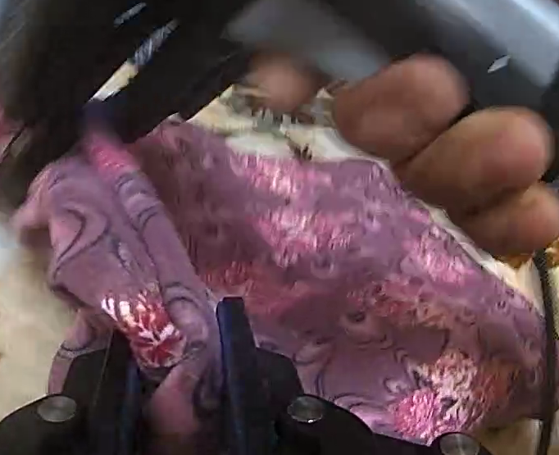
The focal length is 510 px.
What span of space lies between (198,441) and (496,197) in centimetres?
7.8

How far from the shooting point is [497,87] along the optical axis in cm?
8.8

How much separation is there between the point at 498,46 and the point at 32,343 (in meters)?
0.22

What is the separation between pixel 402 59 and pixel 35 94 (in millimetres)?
86

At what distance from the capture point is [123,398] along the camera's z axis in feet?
0.29

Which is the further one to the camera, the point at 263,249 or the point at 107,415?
the point at 263,249

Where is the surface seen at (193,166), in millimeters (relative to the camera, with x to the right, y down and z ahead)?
(-51, -37, 296)

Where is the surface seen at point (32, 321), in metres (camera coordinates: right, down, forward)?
(-0.117, 0.048, 0.219)

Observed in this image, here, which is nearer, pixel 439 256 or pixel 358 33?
pixel 358 33

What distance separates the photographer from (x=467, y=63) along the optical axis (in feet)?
0.29

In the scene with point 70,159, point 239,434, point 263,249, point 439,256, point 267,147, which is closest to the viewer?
point 239,434

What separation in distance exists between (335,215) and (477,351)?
4.98 inches

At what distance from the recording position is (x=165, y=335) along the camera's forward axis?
107 mm

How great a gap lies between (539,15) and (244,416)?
9.1 cm

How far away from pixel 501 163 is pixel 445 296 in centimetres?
22.1

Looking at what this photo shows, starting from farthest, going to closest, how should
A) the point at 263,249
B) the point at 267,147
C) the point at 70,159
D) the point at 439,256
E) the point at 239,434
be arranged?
the point at 267,147 → the point at 439,256 → the point at 263,249 → the point at 70,159 → the point at 239,434

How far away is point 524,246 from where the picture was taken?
102 millimetres

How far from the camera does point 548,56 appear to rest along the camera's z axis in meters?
0.08

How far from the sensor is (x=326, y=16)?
9.6 cm

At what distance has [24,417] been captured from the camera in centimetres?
7.2

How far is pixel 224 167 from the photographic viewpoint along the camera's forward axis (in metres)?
0.30

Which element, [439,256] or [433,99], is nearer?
[433,99]

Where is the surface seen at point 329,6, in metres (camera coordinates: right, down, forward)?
(0.011, -0.044, 0.094)
